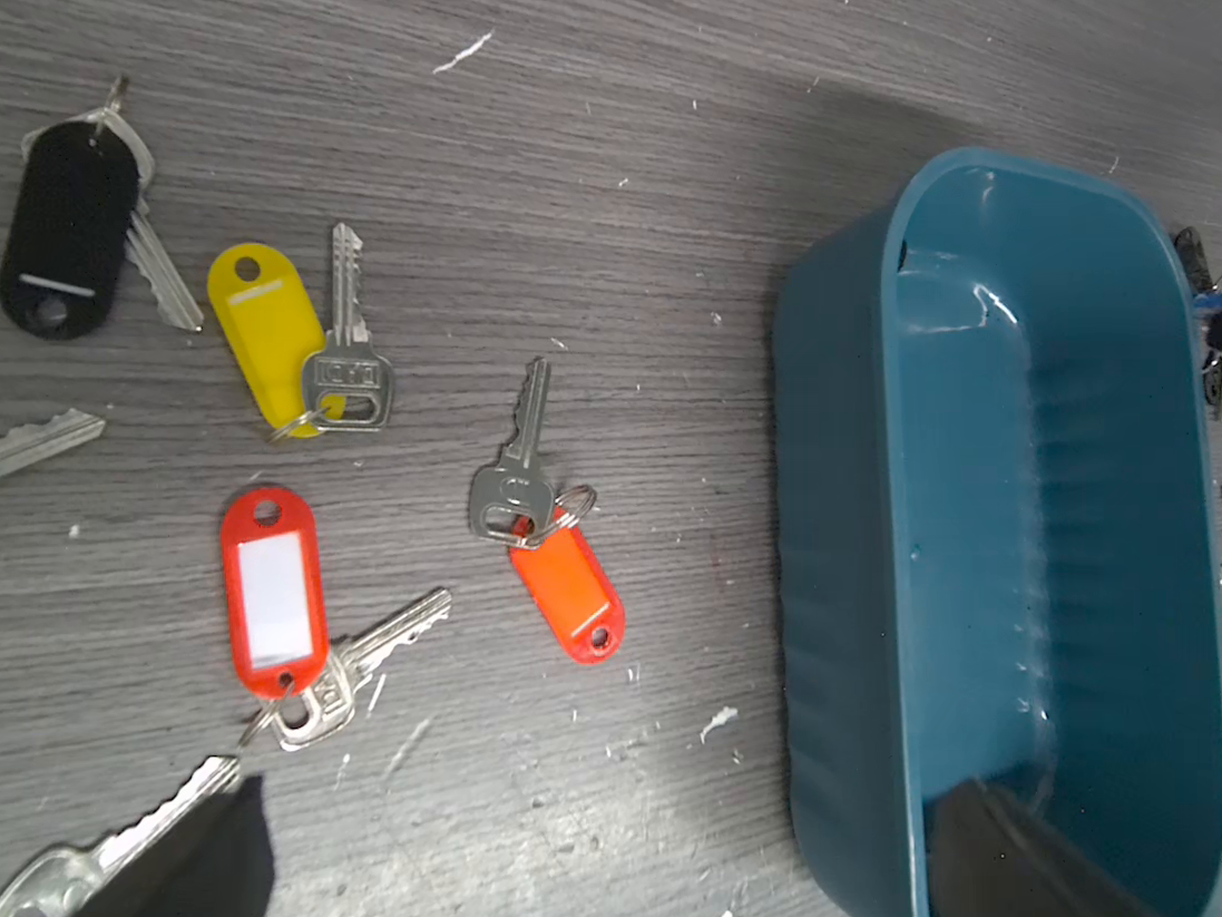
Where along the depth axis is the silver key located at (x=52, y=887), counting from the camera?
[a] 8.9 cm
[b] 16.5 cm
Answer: [b]
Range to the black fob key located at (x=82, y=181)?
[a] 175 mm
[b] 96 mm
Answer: [a]
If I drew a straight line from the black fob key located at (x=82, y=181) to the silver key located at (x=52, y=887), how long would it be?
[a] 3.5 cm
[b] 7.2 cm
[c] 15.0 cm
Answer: [c]
